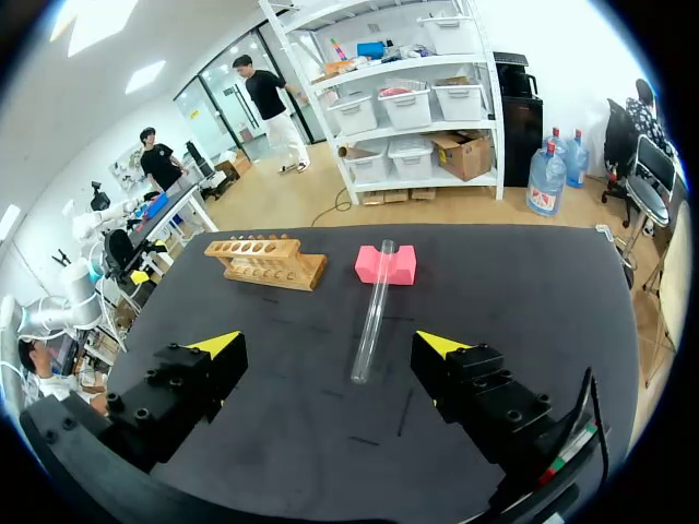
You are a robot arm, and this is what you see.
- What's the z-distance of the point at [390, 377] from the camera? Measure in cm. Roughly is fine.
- About 24 centimeters from the camera.
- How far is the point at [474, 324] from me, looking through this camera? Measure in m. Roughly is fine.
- 0.24 meters or so.
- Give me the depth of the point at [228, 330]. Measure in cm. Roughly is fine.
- Maybe 37 centimeters.
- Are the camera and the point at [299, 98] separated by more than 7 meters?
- no
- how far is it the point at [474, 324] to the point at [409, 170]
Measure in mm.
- Around 1429 millimeters.
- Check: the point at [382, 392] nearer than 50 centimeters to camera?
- yes
